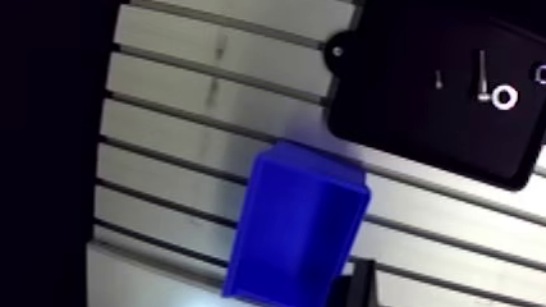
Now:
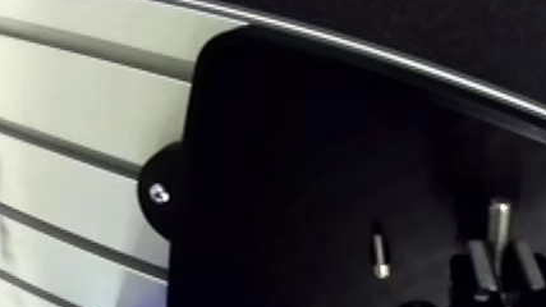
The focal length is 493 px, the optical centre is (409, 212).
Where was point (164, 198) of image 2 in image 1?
[340, 53]
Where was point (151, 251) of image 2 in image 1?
[319, 88]
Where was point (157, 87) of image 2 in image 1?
[339, 6]
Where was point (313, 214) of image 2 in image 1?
[408, 61]
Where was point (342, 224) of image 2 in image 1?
[420, 66]
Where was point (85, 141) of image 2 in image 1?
[292, 31]
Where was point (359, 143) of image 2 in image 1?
[429, 30]
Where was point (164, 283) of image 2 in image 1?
[322, 107]
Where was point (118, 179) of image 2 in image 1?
[308, 50]
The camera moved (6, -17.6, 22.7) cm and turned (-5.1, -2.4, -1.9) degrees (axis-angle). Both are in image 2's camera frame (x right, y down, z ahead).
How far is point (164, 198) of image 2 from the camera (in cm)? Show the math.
In image 1: (340, 53)
Lens distortion: too large to triangulate
Estimated depth ≈ 18.4 cm
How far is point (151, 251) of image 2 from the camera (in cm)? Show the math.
In image 1: (319, 88)
Lens distortion: too large to triangulate
Estimated depth ≈ 20.8 cm
